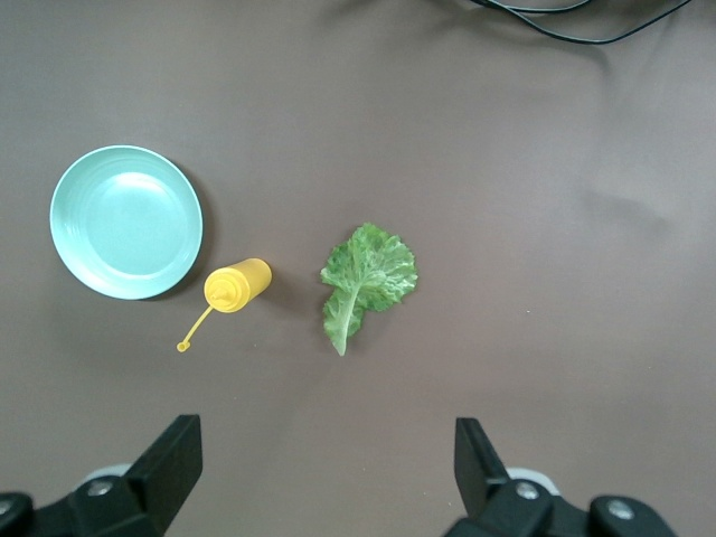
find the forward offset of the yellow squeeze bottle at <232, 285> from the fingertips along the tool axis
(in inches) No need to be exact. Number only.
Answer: 11
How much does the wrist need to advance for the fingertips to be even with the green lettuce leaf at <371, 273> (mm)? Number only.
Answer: 411
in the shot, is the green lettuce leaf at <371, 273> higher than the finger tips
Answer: yes
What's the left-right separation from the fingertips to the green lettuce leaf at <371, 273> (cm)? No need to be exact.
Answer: right 3
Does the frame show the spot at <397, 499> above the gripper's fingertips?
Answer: no
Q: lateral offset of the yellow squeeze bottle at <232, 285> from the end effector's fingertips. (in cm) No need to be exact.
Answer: left 12
